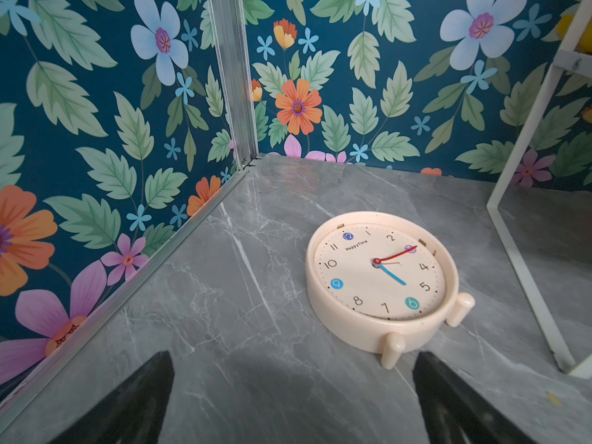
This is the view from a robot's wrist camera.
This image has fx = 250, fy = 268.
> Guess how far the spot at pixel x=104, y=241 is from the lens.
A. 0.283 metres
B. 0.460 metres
A
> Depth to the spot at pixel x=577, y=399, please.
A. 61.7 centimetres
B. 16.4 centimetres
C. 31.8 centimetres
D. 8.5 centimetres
B
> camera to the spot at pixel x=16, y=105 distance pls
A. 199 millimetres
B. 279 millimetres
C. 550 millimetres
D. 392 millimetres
A
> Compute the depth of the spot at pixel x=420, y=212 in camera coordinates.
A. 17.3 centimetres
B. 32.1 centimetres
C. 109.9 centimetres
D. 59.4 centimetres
B
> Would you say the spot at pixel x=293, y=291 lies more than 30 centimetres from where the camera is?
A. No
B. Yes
A
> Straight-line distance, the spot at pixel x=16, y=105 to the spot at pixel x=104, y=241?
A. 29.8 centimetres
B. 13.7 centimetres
B
